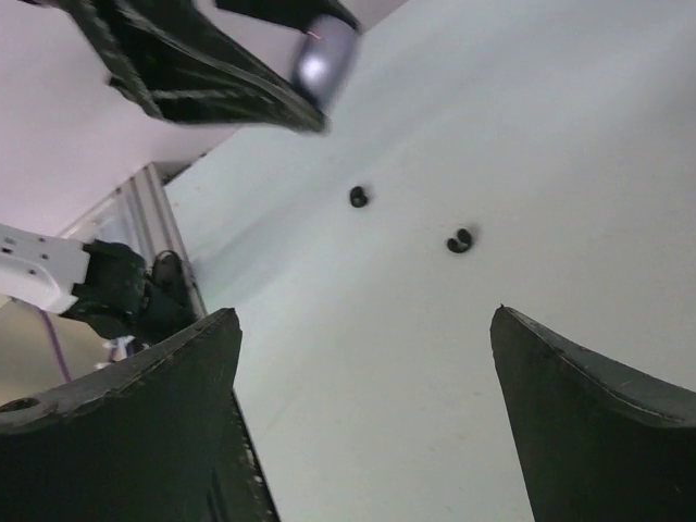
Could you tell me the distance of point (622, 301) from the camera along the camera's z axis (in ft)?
1.287

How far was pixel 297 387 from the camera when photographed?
490 millimetres

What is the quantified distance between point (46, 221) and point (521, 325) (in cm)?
85.9

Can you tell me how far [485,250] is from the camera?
46.7cm

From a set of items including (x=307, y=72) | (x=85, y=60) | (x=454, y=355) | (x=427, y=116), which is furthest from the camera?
(x=85, y=60)

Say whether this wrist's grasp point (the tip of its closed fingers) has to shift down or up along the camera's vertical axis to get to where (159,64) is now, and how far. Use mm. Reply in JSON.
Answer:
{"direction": "up", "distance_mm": 104}

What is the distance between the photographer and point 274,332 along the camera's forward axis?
1.747 feet

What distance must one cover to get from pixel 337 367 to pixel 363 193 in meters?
0.206

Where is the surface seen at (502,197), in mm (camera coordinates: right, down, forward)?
(163, -67, 484)

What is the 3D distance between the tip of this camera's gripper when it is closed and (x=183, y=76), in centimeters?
14.5

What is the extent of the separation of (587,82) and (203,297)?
51.8 centimetres

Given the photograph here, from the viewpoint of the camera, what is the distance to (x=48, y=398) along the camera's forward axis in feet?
0.265

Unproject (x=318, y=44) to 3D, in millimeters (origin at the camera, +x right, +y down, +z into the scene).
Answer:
(-14, -101, 219)

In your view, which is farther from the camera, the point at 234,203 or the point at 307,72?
the point at 234,203

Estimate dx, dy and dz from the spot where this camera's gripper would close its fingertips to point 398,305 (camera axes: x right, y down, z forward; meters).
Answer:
(0.047, 0.028, 0.332)

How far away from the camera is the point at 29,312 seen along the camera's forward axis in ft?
2.434

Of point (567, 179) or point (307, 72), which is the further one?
point (567, 179)

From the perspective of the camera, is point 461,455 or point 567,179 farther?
point 567,179

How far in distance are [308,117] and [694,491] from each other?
206 mm

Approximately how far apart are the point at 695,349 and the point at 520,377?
33.0 cm

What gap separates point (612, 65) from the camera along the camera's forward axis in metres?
0.497

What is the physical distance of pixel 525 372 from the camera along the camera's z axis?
11.7 centimetres

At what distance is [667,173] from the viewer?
0.423 m

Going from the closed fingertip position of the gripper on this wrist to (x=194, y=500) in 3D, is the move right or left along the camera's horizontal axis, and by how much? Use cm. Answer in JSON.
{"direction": "left", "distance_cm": 4.2}

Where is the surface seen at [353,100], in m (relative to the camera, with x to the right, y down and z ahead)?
(0.009, -0.220, 0.642)

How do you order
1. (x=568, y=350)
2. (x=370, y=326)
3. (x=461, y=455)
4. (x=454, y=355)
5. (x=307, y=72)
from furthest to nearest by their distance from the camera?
(x=370, y=326) > (x=454, y=355) > (x=461, y=455) > (x=307, y=72) > (x=568, y=350)

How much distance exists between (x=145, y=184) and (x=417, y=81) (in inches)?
17.88
